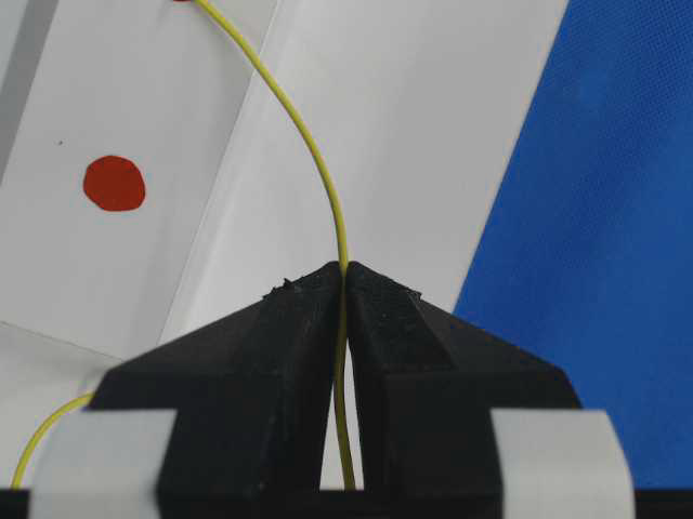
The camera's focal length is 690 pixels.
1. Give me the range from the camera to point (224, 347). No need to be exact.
9 centimetres.
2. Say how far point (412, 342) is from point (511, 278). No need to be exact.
15 centimetres.
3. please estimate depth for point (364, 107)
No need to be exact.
21 centimetres.
